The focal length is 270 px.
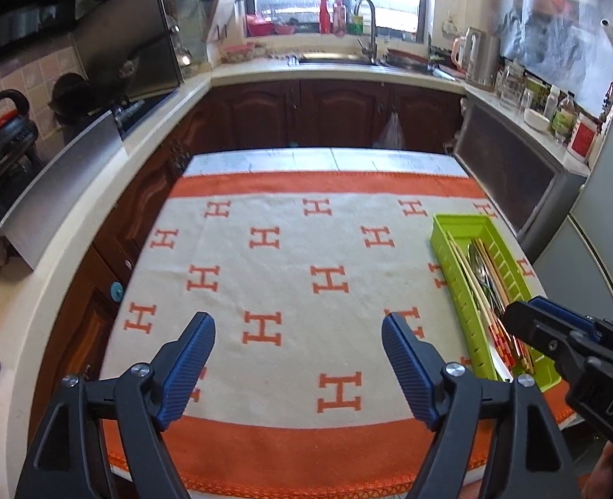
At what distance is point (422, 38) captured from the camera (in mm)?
1162

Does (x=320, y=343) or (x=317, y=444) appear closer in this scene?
(x=317, y=444)

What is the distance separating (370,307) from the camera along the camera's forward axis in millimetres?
329

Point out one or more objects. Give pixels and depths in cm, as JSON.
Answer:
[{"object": "kettle", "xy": [479, 56], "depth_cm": 78.9}, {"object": "sink faucet", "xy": [373, 32], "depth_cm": 103.0}]

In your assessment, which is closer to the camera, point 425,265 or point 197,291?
point 197,291

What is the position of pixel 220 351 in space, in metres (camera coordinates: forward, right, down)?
(0.289, -0.100, 0.120)

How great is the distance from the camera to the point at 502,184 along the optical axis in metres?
0.770

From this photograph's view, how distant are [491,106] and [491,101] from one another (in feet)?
0.247

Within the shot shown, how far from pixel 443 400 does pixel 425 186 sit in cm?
51.1

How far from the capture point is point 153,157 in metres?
0.531

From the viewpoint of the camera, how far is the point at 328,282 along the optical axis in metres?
0.355

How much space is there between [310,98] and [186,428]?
1.070 meters

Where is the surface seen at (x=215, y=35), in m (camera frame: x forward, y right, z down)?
(0.839, -0.390, -0.921)

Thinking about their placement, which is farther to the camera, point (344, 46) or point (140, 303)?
point (344, 46)

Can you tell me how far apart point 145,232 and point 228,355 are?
0.395 m

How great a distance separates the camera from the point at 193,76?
883 millimetres

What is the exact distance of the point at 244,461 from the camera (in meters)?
0.204

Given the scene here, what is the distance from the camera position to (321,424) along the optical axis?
23.5cm
